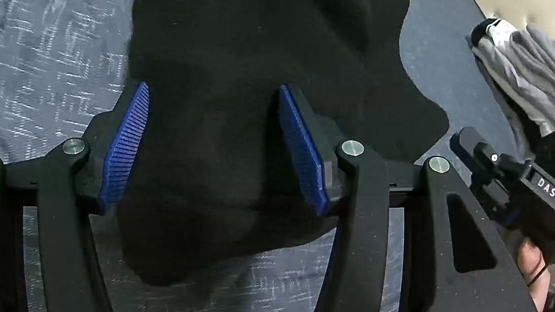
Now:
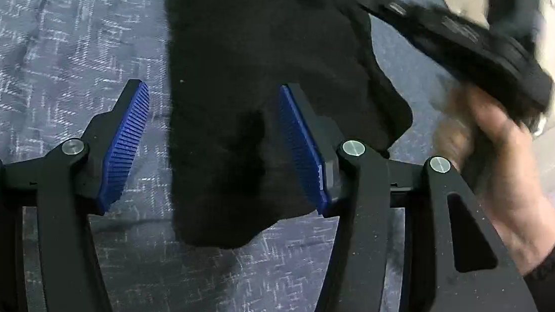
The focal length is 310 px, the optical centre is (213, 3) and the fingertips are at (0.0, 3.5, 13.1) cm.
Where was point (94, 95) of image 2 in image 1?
[55, 89]
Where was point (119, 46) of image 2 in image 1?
[88, 40]
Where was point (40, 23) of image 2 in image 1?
[8, 12]
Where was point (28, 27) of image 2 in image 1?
out of view
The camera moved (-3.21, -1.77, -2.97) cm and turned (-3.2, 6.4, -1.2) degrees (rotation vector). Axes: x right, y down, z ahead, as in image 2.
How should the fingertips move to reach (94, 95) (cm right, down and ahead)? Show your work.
In image 1: (55, 89)
Lens distortion: too large to triangulate
Estimated depth ≈ 16.9 cm
Right of the camera ≈ -7.1 cm
Down from the camera ≈ 5.4 cm
Offset = (right, down, depth) - fingertips = (-7.1, 5.4, 16.9) - (0.0, 3.5, 13.1) = (-7.1, 1.9, 3.8) cm
Between the fingers? no
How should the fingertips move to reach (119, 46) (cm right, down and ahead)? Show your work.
In image 1: (88, 40)
Lens distortion: small
Without the rotation = (88, 40) rotated by (3.2, -6.4, 1.2) degrees = (46, 21)
Shift in x = 46 - 119 = -73 px
Pixels from centre = 46 - 213 = -167 px
Depth = (focal length * move right - pixels from centre * move ahead) / shift = (310 * (-3.21) - (-167) * (-2.97)) / (-73) = (-995.1 - 495.99) / (-73) = -1491.09 / (-73) = 20.4 cm
Right of the camera ≈ -6.4 cm
Down from the camera ≈ 2.9 cm
Offset = (right, down, depth) - fingertips = (-6.4, 2.9, 20.4) - (0.0, 3.5, 13.1) = (-6.4, -0.6, 7.3) cm
Between the fingers? no
